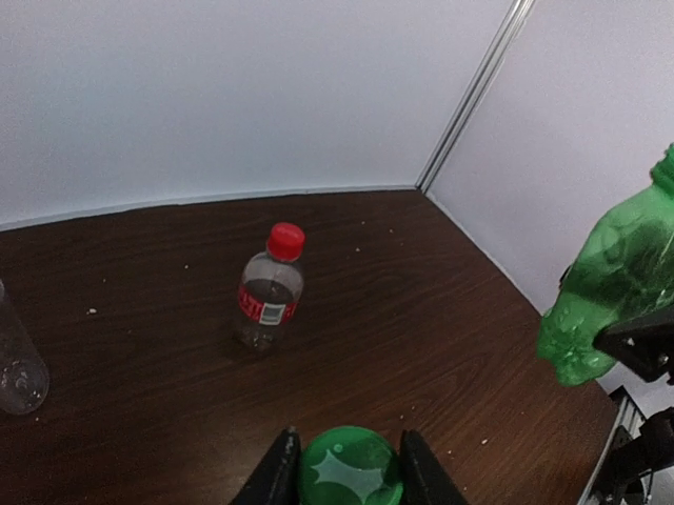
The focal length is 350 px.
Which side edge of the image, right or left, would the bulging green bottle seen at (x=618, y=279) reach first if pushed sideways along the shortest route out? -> Right.
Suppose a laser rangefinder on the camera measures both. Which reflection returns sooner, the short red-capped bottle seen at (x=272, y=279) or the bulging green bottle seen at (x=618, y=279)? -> The bulging green bottle.
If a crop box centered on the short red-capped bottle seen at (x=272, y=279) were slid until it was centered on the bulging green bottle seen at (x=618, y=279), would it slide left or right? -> Right.
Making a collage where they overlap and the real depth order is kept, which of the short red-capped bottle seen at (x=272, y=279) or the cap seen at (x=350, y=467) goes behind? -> The short red-capped bottle.
